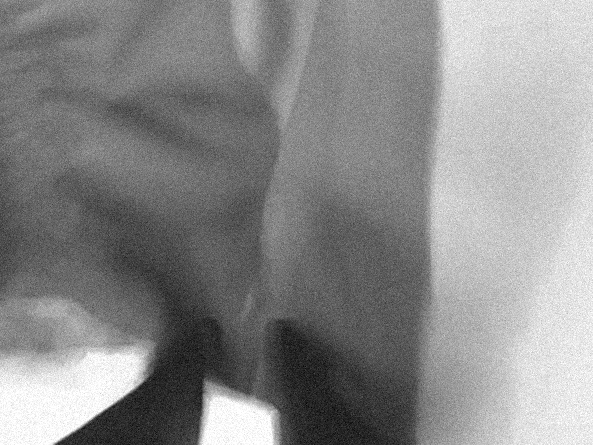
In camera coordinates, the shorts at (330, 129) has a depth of 13.8 centimeters.
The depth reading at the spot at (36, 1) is 13.9 centimeters.
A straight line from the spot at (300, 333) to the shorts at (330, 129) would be 3.9 centimeters long.
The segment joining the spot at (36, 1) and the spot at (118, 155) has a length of 3.2 centimeters.
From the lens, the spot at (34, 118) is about 14.6 centimeters away.
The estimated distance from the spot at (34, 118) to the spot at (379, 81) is 6.7 centimeters.
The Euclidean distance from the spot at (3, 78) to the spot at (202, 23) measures 4.0 centimeters.
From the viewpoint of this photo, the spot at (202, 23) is 14.2 centimeters away.
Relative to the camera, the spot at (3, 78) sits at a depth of 14.4 centimeters.
